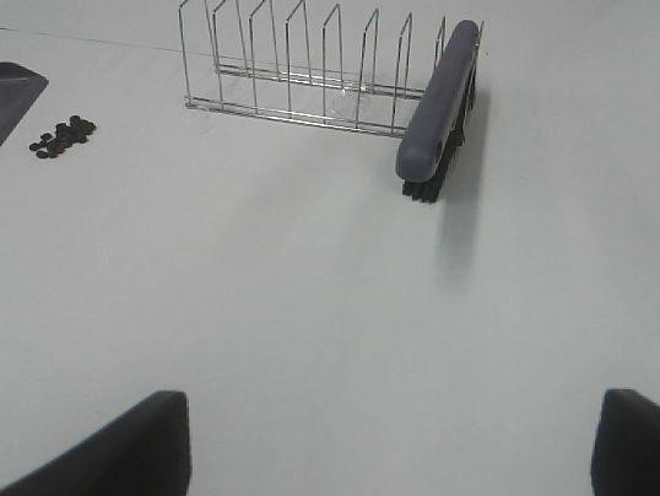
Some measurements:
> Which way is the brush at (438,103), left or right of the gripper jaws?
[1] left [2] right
2
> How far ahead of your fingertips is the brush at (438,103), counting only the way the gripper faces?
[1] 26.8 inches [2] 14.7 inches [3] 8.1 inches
2
